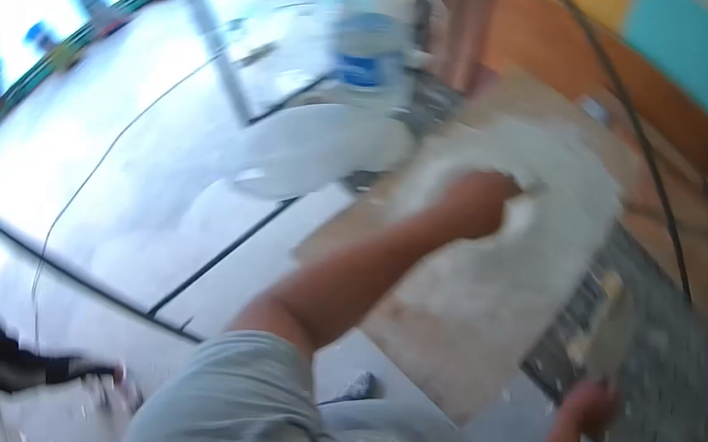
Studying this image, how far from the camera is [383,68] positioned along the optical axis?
2.356 ft

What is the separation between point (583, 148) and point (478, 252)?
374 mm

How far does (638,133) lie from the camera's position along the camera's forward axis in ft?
2.04

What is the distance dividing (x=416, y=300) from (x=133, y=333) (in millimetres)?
1373

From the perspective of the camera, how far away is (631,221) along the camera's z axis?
2.227ft

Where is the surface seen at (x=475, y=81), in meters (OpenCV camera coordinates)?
(0.593, -0.672, 1.691)

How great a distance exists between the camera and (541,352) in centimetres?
57.0

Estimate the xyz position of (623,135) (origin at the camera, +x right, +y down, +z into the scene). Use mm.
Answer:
(960, -299, 1082)

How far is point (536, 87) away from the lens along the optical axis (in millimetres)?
817

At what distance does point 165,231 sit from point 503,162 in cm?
160.5

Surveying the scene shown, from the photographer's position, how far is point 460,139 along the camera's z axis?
2.555 ft

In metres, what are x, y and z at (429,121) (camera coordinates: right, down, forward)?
(0.170, -0.221, 0.818)

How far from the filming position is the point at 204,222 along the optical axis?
174.7cm

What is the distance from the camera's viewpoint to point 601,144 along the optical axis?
74.9 centimetres

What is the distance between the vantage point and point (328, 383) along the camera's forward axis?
4.205 ft
